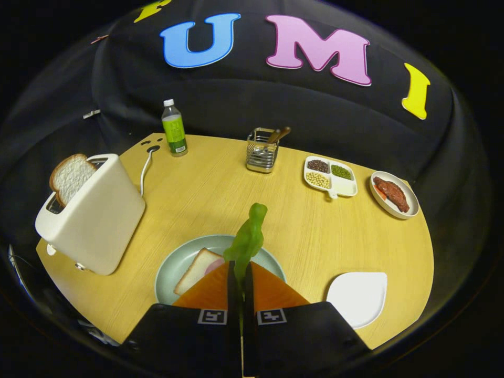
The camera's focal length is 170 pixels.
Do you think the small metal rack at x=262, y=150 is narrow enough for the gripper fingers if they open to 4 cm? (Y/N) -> N
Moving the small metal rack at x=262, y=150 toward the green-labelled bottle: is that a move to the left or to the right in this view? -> left
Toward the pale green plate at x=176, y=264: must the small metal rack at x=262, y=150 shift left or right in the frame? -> left
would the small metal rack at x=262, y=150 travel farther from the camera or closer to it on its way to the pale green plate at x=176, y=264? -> closer
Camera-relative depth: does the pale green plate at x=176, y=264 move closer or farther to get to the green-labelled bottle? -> farther
